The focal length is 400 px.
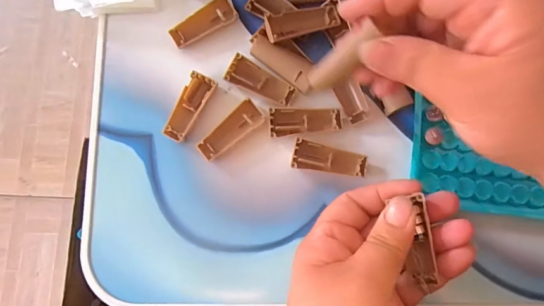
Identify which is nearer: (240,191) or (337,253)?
(337,253)

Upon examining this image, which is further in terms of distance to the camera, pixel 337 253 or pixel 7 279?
pixel 7 279

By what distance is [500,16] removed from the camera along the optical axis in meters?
0.16

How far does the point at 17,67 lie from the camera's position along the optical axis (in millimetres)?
864

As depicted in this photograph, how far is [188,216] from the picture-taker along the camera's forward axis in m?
0.27

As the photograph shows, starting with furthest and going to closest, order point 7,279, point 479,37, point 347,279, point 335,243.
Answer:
point 7,279
point 335,243
point 347,279
point 479,37

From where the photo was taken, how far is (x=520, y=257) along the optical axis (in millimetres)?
251

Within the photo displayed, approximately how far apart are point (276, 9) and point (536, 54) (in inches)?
6.91

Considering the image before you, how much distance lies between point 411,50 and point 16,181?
884 millimetres

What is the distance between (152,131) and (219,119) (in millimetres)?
48

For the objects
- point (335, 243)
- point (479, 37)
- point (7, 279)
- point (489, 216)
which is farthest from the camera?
point (7, 279)

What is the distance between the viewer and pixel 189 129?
0.27 metres

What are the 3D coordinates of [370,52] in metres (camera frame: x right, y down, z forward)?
(0.046, -0.048, 0.187)

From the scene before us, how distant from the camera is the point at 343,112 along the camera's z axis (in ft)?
0.89

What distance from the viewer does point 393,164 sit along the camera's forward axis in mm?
269

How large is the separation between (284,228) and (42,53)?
84.7cm

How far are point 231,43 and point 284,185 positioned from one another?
0.11m

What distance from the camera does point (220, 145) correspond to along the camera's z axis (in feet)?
0.89

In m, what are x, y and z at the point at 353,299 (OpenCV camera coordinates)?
(0.038, 0.068, 0.185)

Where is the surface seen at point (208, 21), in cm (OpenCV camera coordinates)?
(-4.7, -9.7, 29.3)

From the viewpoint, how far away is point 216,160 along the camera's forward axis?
27.0 cm

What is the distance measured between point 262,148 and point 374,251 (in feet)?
0.35

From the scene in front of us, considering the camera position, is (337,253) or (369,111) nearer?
(337,253)
